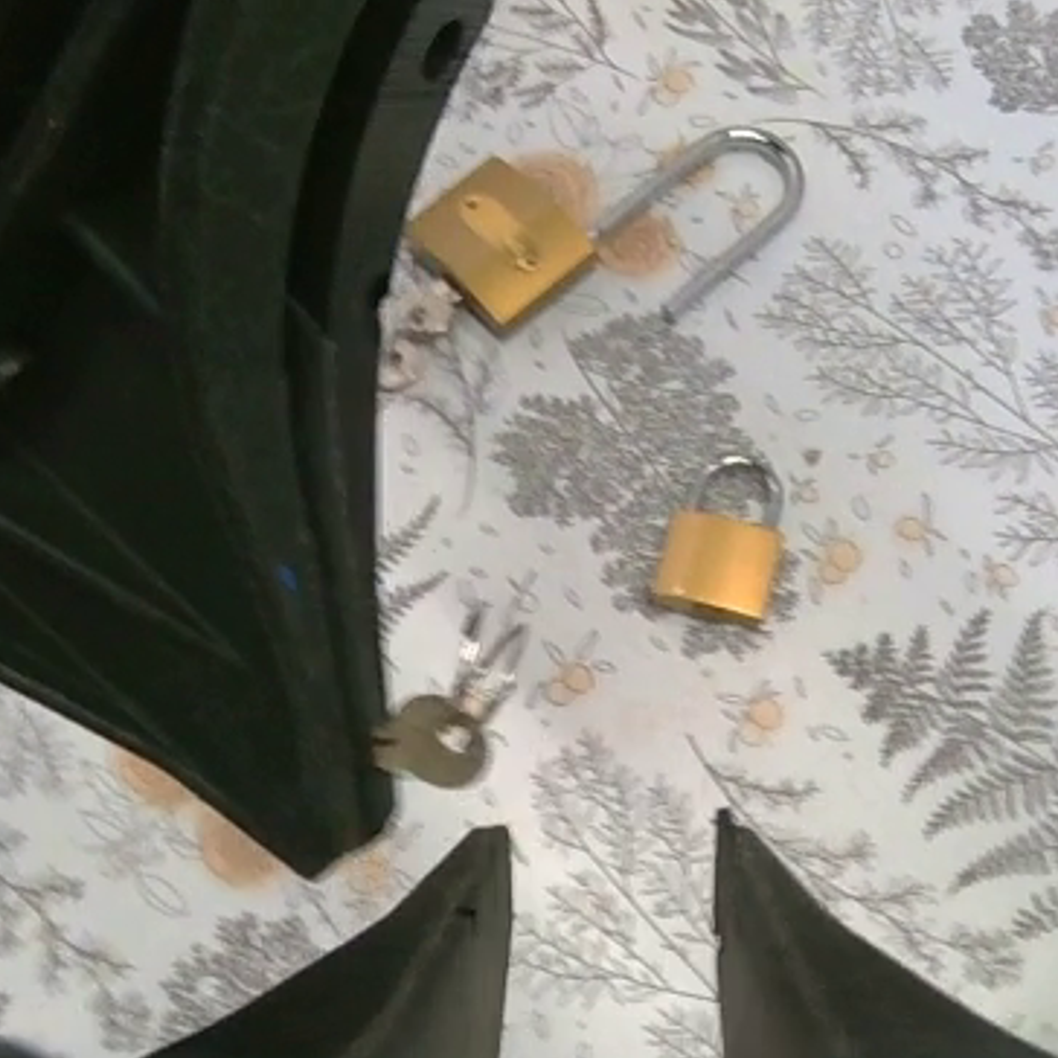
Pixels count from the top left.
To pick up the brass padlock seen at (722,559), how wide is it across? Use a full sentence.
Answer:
From the image, the width of the brass padlock seen at (722,559) is estimated at 3.5 cm.
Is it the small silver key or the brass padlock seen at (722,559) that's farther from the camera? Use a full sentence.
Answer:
Given the small silver key and the brass padlock seen at (722,559), the farther one from the lens is the brass padlock.
